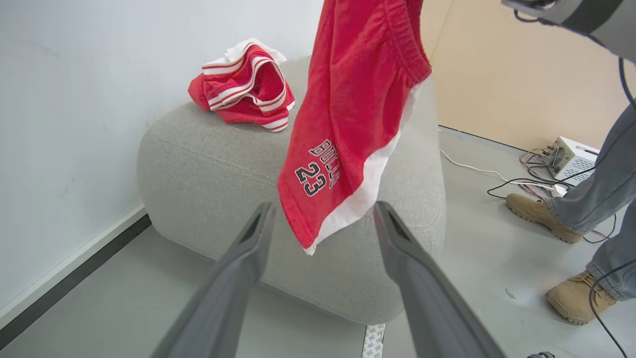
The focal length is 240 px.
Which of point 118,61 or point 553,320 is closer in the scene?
point 118,61

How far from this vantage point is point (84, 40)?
371 mm

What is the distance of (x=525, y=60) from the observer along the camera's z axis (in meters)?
1.274

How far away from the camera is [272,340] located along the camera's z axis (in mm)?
477

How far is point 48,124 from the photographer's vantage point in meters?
0.366

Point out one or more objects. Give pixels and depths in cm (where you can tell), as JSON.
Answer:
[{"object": "shorts", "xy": [353, 115]}, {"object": "jersey", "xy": [246, 84], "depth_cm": 38.5}, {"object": "small box", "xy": [567, 156], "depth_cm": 122.0}, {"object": "seat", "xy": [208, 163], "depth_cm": 37.5}]

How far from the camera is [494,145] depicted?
150.5cm

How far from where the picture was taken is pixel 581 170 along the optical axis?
1.176 meters

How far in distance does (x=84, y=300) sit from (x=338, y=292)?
1.714 ft

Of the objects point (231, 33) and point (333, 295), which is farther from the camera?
point (231, 33)

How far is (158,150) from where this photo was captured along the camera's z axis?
394 mm

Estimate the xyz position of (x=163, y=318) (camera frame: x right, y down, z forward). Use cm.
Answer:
(-31.3, 26.3, 47.5)

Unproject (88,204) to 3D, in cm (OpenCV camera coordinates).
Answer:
(-46.5, 3.2, 46.9)

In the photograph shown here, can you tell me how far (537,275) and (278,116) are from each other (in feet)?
3.040

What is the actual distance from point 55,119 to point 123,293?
35.9 cm

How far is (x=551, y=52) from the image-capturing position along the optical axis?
1211mm

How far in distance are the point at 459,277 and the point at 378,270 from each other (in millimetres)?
494

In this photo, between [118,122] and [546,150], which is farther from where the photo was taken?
[546,150]
